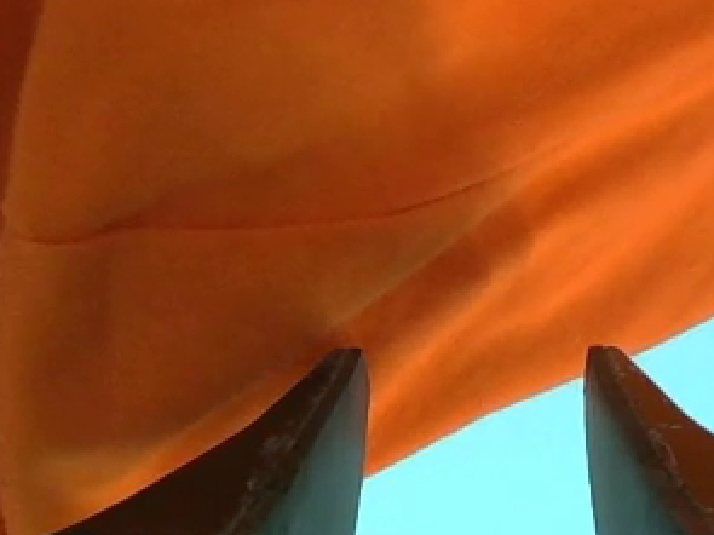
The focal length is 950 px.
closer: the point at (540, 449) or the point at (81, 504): point at (81, 504)
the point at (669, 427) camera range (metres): 0.105
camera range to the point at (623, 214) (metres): 0.172
